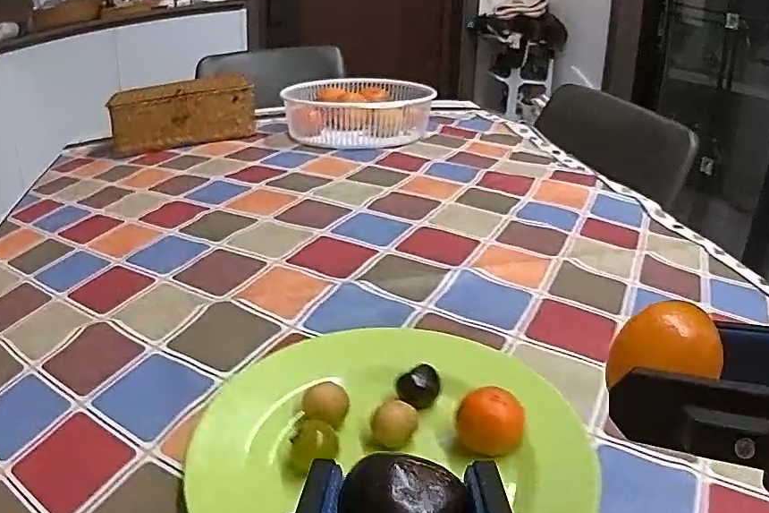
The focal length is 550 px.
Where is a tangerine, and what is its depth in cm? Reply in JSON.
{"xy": [490, 420], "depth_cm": 29.1}
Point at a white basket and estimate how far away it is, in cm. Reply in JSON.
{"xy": [360, 114], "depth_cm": 80.2}
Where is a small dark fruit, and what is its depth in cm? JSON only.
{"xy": [418, 387], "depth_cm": 32.6}
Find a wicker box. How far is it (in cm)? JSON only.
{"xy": [181, 114], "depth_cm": 81.2}
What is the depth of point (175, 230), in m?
0.556
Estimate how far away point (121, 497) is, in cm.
27.0
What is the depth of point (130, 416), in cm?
32.4
